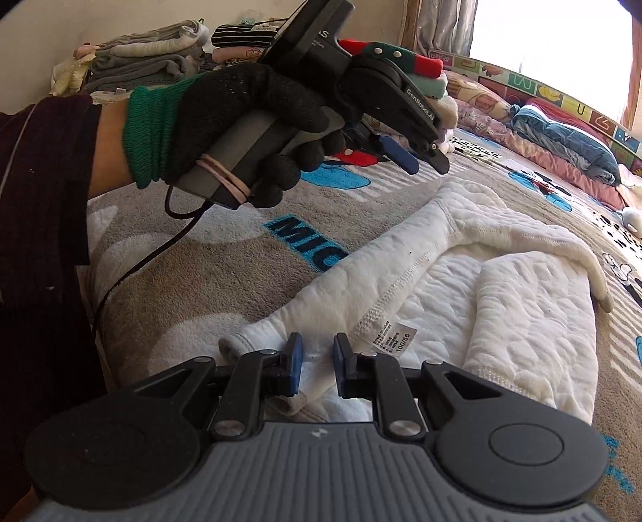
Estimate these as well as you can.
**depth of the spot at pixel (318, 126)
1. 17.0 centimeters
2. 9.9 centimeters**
1

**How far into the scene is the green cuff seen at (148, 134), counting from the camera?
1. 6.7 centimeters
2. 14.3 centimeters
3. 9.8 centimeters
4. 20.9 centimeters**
2

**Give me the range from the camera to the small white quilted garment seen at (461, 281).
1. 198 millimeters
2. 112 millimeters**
1

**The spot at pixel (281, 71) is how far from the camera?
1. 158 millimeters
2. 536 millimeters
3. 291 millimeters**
1

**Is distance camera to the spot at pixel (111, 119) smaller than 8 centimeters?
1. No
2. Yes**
1

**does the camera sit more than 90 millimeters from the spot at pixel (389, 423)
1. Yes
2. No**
2

